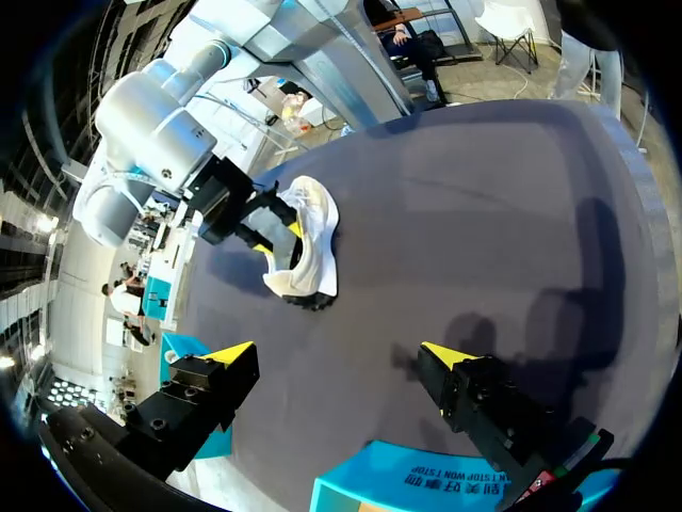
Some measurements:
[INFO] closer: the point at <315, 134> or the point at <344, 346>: point at <344, 346>
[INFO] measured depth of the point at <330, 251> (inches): 16.4
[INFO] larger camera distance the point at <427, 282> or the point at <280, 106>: point at <280, 106>
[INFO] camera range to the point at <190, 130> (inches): 7.7
